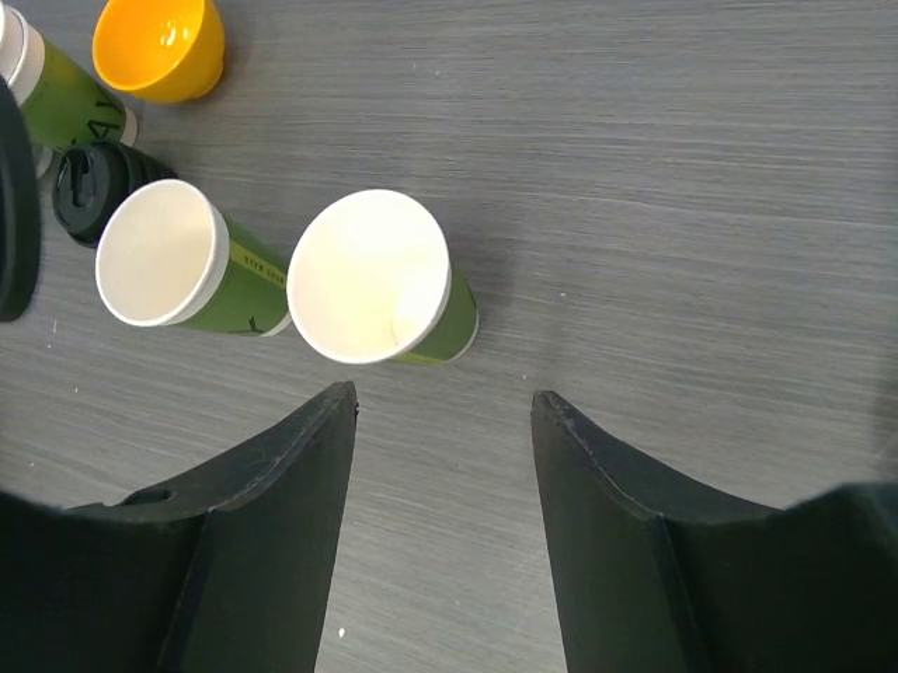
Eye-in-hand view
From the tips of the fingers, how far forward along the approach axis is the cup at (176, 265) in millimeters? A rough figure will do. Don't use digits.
One hundred sixty-one millimetres.

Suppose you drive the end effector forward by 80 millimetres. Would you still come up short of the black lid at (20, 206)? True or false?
False.

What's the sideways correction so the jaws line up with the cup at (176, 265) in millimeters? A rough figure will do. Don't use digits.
One hundred sixty-four millimetres left.

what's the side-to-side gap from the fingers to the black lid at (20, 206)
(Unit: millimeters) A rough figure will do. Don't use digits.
One hundred twenty-nine millimetres left.

